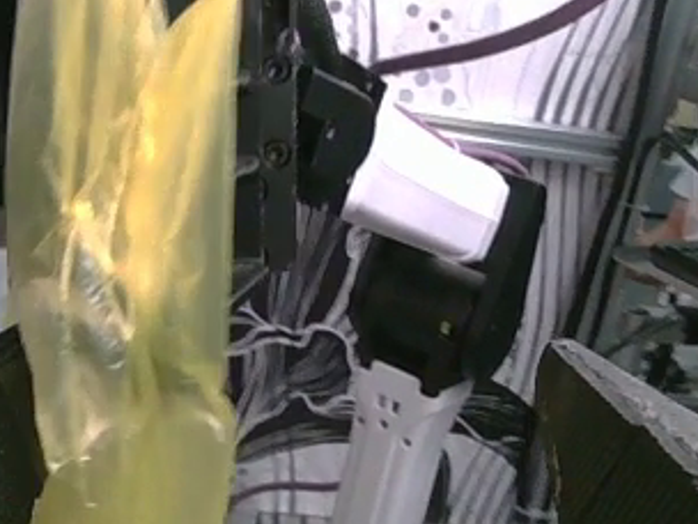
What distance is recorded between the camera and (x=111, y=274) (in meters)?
0.118

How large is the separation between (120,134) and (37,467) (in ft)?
0.175

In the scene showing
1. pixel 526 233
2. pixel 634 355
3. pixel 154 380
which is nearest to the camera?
pixel 154 380

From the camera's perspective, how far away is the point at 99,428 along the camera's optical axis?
12.0 centimetres

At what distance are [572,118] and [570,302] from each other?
0.190 m

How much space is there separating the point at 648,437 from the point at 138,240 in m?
0.069

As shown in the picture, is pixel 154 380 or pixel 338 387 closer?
pixel 154 380

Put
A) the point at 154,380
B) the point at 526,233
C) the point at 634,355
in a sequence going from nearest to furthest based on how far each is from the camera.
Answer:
1. the point at 154,380
2. the point at 526,233
3. the point at 634,355

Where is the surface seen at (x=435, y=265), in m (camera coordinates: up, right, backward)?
(-0.002, 0.047, -0.499)

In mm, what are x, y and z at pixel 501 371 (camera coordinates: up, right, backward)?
(-113, 157, -934)

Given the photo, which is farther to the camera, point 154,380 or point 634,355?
point 634,355

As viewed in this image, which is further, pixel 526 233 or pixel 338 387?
pixel 338 387

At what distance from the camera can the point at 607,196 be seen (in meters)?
0.884

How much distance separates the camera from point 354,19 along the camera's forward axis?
799 millimetres

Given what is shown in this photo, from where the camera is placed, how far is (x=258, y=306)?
34.97 inches

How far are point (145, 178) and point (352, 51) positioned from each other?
2.343 ft

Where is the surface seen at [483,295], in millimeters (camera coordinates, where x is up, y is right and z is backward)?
(-18, 73, -493)

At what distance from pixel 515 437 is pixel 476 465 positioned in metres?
0.052

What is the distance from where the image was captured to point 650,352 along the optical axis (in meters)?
0.901

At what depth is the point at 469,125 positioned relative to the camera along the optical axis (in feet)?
2.764

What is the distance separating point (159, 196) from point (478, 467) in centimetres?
89.2

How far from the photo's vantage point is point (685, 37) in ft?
2.677

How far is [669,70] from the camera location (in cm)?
82.4
